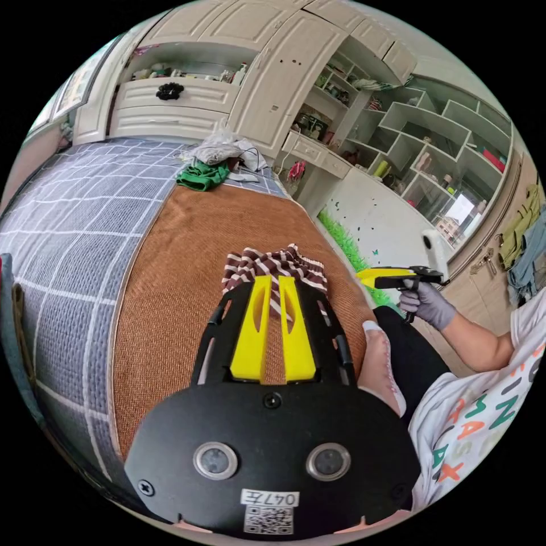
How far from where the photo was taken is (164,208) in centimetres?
51.4

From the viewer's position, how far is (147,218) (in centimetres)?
44.9

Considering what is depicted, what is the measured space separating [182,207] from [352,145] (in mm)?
2946

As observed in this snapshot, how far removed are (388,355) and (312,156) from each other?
203.3 centimetres

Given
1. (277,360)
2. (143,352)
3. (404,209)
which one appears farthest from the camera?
(404,209)

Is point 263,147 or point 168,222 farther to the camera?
point 263,147

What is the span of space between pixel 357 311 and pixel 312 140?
6.231ft

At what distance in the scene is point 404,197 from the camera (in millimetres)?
1327

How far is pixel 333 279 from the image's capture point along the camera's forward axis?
25.44 inches

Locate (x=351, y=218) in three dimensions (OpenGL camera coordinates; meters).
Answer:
(1.046, 0.794, -1.960)

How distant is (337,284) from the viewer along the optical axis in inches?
24.99

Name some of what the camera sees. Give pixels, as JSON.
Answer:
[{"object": "green garment", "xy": [202, 175]}, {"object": "bed", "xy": [68, 227]}]

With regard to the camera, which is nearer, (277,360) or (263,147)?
(277,360)

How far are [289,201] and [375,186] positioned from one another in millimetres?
1408

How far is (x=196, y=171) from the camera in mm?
724

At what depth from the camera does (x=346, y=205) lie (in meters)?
2.01

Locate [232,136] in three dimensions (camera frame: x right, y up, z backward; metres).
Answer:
(-0.412, 1.363, -1.170)

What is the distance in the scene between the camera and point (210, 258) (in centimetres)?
45.7
